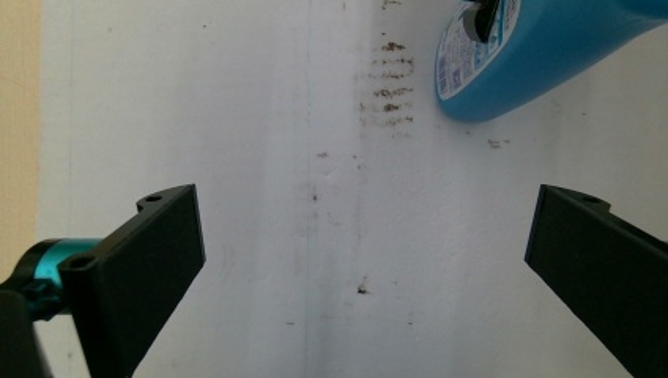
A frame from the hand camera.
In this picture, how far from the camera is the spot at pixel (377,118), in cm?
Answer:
The spot at pixel (377,118) sits 25.1 centimetres from the camera.
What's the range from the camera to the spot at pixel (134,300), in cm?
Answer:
The z-distance from the camera to the spot at pixel (134,300) is 6.8 centimetres.
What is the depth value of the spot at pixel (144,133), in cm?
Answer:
From where the picture was taken, the spot at pixel (144,133) is about 25.3 centimetres away.
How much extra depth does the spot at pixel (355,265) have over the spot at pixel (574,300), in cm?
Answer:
How much farther the spot at pixel (355,265) is than the spot at pixel (574,300) from the camera: 16.6 centimetres.
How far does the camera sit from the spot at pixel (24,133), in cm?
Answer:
The range from the camera to the spot at pixel (24,133) is 27.6 centimetres.
